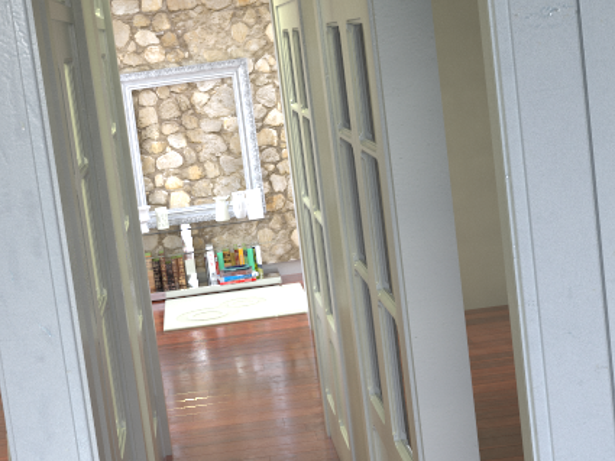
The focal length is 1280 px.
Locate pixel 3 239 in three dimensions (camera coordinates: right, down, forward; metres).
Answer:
(-0.45, 0.01, 1.88)

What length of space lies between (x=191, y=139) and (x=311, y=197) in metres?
4.90

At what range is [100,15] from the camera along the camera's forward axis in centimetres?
584

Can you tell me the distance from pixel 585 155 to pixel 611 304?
0.77 feet

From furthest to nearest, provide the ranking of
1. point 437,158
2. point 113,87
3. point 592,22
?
point 113,87
point 437,158
point 592,22

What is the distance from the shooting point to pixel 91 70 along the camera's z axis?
4260 mm

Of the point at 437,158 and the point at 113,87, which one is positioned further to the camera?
the point at 113,87

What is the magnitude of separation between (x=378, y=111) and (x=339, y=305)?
1851mm

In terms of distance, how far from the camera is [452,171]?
8.46 meters

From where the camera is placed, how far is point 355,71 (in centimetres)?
366

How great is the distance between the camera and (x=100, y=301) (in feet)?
13.3

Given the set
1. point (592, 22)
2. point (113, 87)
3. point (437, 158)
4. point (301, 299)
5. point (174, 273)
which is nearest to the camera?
point (592, 22)

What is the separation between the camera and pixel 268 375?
7523 mm

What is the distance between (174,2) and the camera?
10.1 meters

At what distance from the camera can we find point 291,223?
10460 mm

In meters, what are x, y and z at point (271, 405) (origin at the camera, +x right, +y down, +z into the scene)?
(-0.20, 0.94, 6.91)

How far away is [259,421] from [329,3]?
10.5 ft

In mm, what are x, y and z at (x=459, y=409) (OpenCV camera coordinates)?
(374, 446, 3243)

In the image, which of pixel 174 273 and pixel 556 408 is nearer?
pixel 556 408

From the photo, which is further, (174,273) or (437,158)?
(174,273)

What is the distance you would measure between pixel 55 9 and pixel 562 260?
6.75 feet

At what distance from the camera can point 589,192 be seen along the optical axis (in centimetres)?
196

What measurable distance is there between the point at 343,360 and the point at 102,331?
4.78 feet
